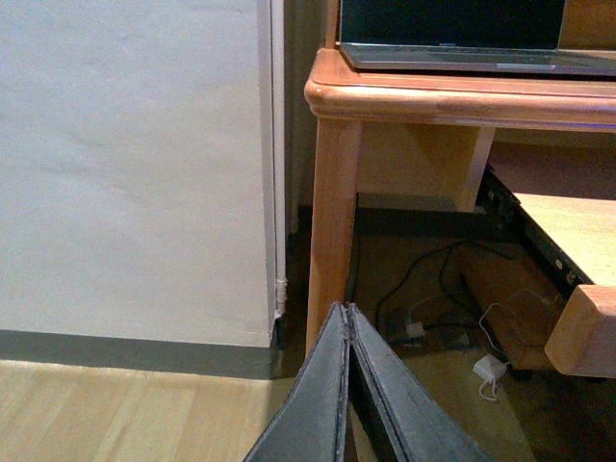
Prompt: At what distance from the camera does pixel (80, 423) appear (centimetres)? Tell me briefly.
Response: 82.8 cm.

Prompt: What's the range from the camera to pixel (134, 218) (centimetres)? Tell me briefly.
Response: Around 71.0 cm.

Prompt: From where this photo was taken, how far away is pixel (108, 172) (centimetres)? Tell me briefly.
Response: Depth: 66.2 cm.

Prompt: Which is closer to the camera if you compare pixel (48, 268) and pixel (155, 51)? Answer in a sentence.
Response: Pixel (155, 51) is nearer.

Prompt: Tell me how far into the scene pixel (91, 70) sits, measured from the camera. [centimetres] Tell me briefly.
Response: Roughly 57.6 cm.

